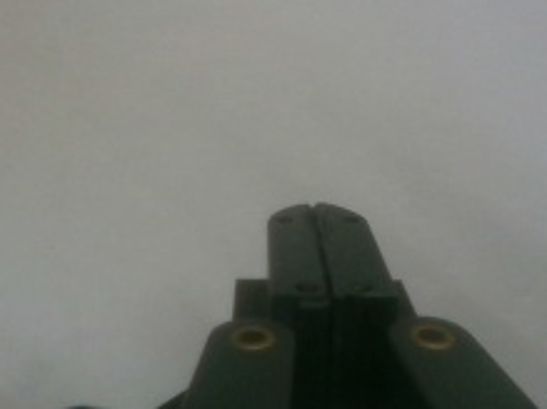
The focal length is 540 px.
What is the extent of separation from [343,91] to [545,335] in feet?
0.342

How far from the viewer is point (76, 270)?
163 mm

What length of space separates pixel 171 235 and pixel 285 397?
114 mm

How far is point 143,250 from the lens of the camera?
0.167 metres

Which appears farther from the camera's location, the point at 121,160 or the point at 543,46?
the point at 543,46

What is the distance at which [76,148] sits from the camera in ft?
0.608

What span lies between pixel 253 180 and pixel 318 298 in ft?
0.334

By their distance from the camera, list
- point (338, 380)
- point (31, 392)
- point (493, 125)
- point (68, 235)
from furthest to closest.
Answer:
point (493, 125) > point (68, 235) > point (31, 392) > point (338, 380)

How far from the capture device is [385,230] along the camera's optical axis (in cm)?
17.1

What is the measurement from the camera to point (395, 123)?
19.2 cm

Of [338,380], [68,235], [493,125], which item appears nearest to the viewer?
[338,380]

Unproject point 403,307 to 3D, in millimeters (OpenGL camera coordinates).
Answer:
(20, -16, -83)

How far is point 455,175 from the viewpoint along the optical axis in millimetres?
181

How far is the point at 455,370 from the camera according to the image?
66 millimetres

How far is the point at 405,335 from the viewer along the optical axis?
73mm

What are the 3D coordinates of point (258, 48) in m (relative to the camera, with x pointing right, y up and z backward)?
(-0.006, 0.060, -0.209)

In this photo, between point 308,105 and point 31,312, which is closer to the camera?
point 31,312

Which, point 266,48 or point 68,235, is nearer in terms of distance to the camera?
point 68,235

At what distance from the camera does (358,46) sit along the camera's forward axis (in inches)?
8.27

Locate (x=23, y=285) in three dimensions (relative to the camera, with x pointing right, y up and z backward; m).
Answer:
(-0.075, -0.024, -0.160)

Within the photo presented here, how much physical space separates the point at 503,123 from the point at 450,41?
0.137 feet

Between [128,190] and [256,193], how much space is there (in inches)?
1.64

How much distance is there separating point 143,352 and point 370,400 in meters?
0.088
